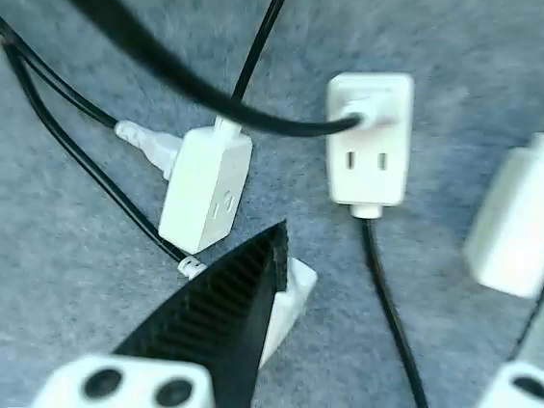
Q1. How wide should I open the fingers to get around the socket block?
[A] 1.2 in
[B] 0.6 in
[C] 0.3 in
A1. A

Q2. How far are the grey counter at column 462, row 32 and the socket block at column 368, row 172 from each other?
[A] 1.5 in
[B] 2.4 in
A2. B

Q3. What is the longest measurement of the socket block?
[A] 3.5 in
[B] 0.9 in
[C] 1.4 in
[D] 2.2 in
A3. D

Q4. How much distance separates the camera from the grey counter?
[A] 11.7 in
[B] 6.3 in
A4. B

